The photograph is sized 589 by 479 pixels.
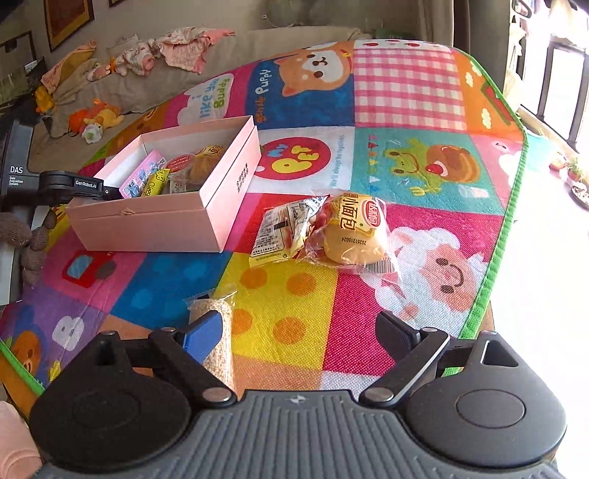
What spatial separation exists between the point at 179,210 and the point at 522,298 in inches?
12.71

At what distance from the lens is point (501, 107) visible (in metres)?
0.35

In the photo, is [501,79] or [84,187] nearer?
[84,187]

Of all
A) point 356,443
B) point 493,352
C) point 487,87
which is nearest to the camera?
point 356,443

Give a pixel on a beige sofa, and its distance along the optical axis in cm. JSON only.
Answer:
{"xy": [155, 85], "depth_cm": 109.7}

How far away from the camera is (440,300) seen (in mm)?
200

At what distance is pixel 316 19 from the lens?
2.817 feet

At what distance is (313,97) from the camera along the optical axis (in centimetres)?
43.2

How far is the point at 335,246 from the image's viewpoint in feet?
0.73

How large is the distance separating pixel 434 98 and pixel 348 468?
0.51 metres

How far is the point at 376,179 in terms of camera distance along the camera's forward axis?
12.94 inches

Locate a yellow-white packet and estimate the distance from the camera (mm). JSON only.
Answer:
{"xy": [280, 232], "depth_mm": 238}

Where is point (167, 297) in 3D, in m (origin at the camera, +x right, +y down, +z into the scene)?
(-0.117, 0.044, 0.223)

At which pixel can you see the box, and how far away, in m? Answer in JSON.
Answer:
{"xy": [177, 225], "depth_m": 0.237}

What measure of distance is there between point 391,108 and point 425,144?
0.300 ft

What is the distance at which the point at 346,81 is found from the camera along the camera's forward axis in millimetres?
415

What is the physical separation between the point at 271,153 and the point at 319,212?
209 mm

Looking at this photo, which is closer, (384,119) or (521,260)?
(521,260)

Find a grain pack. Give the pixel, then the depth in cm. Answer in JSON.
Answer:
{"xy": [225, 350], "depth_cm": 16.7}

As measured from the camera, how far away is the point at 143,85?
1105mm

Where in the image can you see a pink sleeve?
[15,446]

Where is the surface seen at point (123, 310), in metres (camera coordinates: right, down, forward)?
(-0.162, 0.058, 0.214)
